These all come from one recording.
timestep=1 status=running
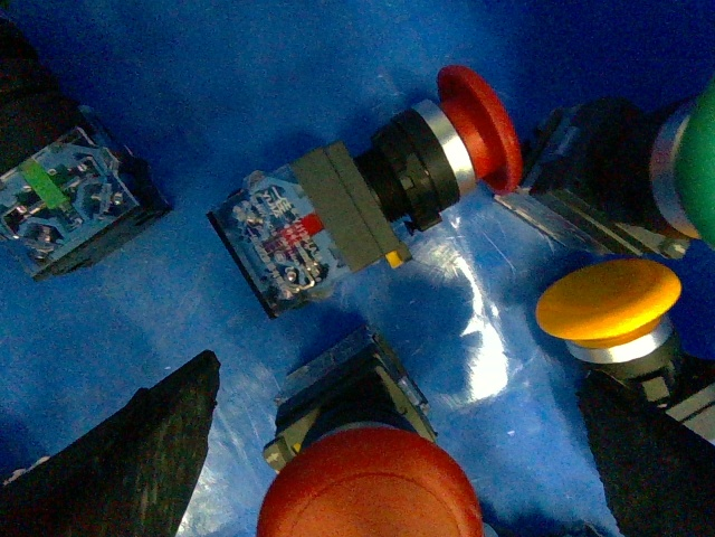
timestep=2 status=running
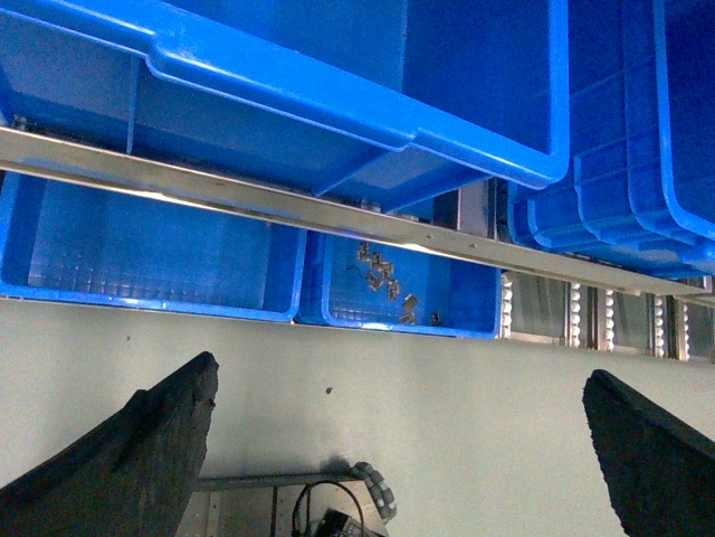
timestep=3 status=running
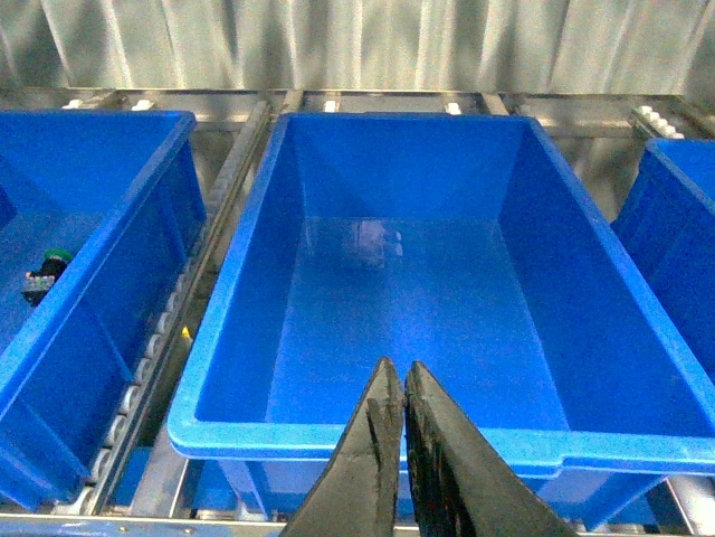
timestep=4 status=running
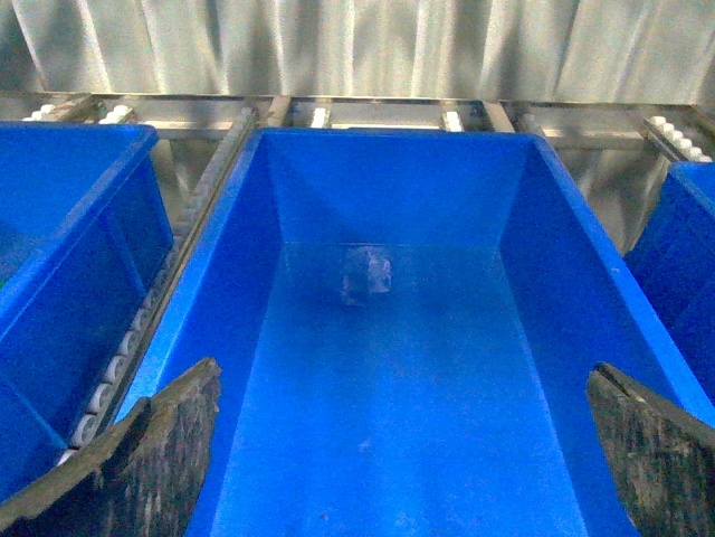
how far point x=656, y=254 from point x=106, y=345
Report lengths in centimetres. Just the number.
61.3
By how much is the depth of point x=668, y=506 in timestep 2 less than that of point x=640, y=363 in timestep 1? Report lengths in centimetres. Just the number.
4.4
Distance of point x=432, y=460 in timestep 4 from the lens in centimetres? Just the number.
41.1
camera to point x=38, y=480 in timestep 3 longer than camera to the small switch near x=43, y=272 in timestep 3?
no
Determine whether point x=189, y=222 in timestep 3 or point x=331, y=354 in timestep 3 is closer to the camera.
point x=331, y=354 in timestep 3
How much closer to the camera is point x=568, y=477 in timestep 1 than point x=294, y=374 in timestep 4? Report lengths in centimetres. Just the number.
33.2
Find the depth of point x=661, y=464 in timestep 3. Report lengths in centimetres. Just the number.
25.6
